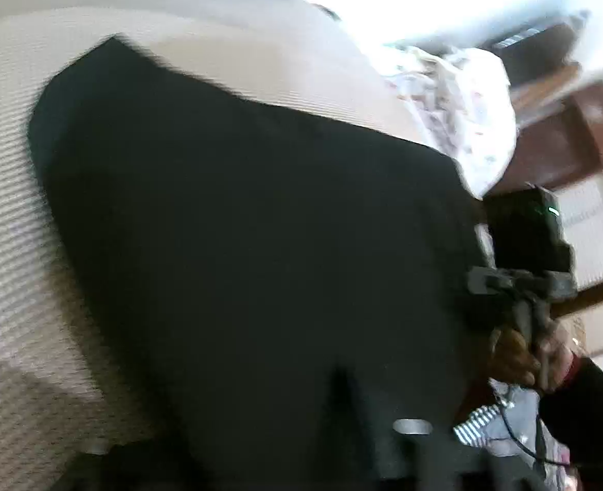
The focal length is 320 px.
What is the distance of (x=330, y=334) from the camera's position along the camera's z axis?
13.2cm

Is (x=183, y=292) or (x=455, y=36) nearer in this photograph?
(x=183, y=292)

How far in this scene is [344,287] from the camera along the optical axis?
15.2 centimetres

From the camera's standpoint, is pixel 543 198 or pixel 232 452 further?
pixel 543 198

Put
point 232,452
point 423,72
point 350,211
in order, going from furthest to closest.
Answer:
point 423,72
point 350,211
point 232,452

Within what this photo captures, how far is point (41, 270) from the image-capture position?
0.079m

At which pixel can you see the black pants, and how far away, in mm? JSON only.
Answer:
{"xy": [257, 264], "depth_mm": 123}

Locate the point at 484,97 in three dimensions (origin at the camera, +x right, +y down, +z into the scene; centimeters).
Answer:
(60.0, -50.9, 84.0)

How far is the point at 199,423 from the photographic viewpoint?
82 mm

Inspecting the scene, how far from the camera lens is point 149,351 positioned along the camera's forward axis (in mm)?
85

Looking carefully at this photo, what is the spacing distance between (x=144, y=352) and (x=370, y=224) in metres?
0.147

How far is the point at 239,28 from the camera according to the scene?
23.7 centimetres

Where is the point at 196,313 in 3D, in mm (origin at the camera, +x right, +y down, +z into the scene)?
(-35, 22, 98)

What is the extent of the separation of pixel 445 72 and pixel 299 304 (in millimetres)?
1016

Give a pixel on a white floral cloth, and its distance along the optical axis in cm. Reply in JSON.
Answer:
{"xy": [458, 104], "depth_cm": 82.4}

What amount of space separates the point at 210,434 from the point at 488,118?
3.638 feet

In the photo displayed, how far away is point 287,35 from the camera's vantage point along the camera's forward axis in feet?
1.004

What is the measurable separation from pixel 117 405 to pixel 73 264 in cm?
4.9

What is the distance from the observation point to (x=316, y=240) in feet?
0.497
